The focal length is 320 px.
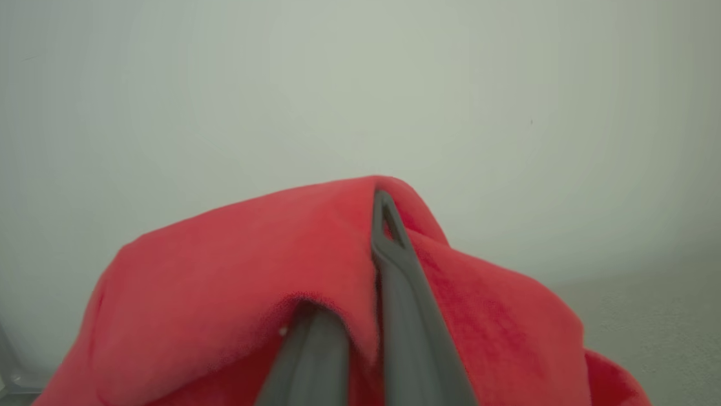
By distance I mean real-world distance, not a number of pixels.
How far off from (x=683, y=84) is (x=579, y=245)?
1.260 feet

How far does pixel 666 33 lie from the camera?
58.5 cm

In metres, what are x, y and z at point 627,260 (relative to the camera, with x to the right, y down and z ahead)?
(0.623, 0.134, 0.757)

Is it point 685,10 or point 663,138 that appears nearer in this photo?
point 685,10

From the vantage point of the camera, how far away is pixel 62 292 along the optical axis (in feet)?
2.40

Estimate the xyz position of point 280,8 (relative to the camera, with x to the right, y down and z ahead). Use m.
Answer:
(-0.143, -0.348, 0.556)

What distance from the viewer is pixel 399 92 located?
2.009 ft

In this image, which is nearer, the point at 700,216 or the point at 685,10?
the point at 685,10

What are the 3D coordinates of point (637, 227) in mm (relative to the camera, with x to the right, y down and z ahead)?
(625, 55, 728)

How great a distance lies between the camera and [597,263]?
0.76 metres

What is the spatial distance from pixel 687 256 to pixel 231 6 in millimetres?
1121

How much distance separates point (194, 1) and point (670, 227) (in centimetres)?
109.7

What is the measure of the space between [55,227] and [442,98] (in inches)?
34.81

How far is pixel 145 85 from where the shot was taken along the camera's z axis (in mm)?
593

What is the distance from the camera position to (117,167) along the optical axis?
64.6cm

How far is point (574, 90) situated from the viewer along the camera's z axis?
0.62 metres

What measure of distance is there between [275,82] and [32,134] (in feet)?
1.72

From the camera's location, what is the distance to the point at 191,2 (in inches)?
21.48

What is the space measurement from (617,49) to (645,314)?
0.48m

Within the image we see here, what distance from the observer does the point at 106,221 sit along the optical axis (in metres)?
0.68

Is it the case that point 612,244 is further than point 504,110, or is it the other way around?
point 612,244
